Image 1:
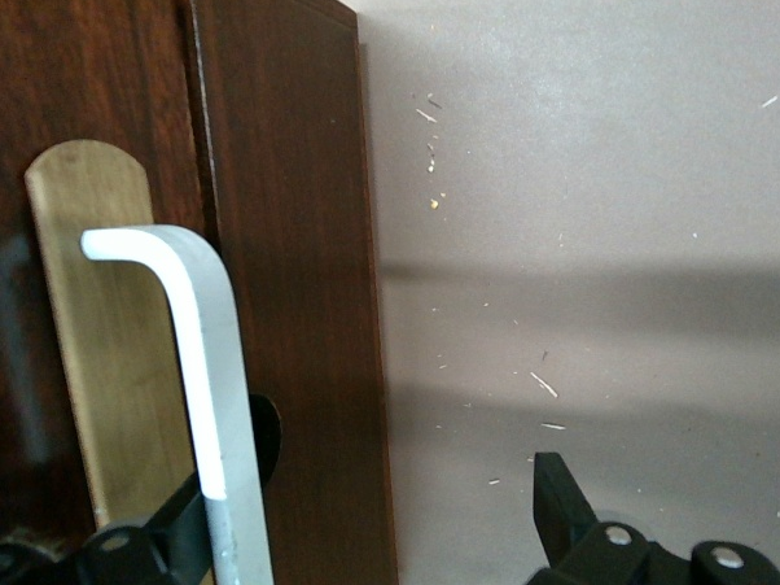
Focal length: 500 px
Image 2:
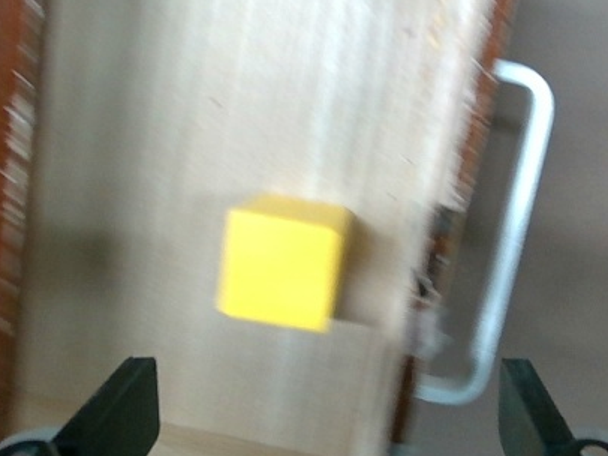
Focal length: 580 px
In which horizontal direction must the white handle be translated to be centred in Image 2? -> left
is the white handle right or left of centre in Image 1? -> left
